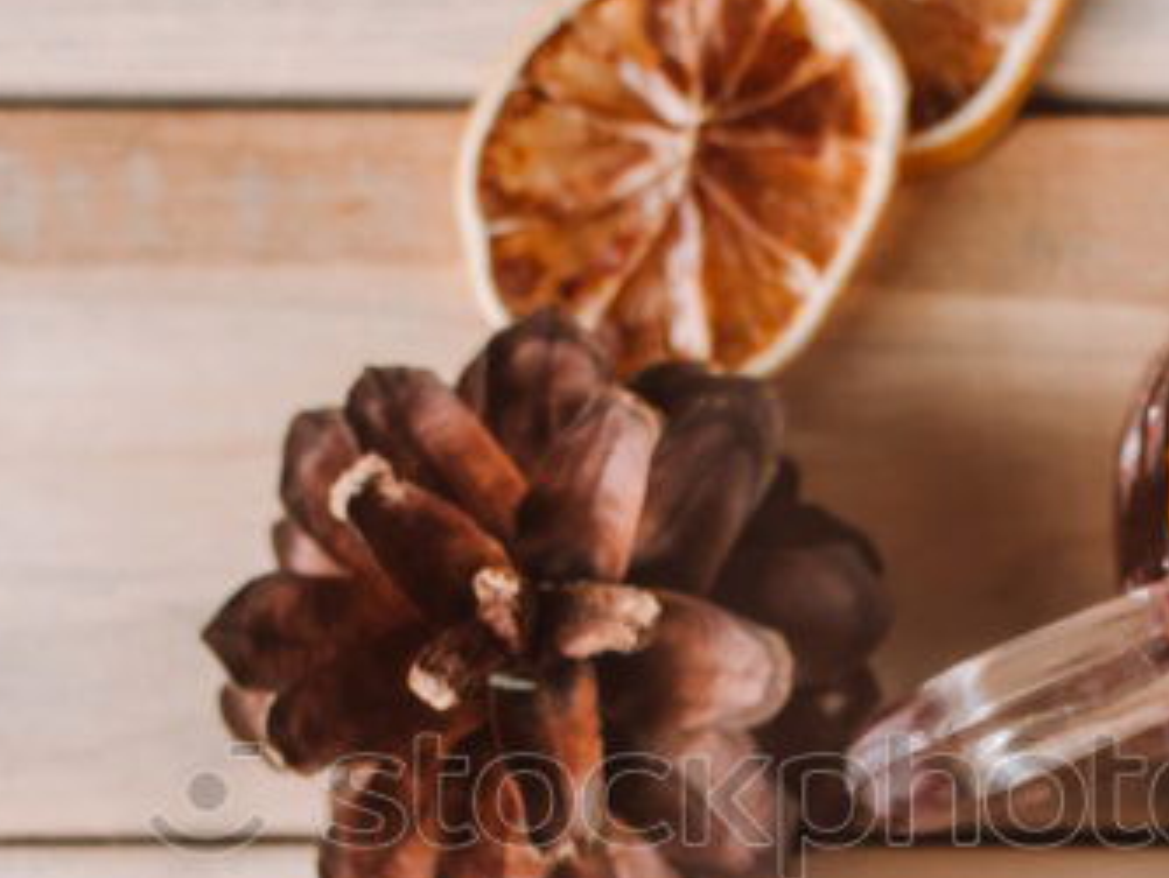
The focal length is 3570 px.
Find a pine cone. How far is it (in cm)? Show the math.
Location: (558, 648)
Edge pixels: (299, 418), (789, 858)
Size in pixels = sqrt((789 - 299)^2 + (858 - 418)^2) = 659 px
Real size: about 6.5 cm
Depth = focal length * real size / size in pixels = 3570 * 6.5 / 659 = 35.2 cm
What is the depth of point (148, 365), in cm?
38.5
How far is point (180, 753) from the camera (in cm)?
38.3
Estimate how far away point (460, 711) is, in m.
0.351
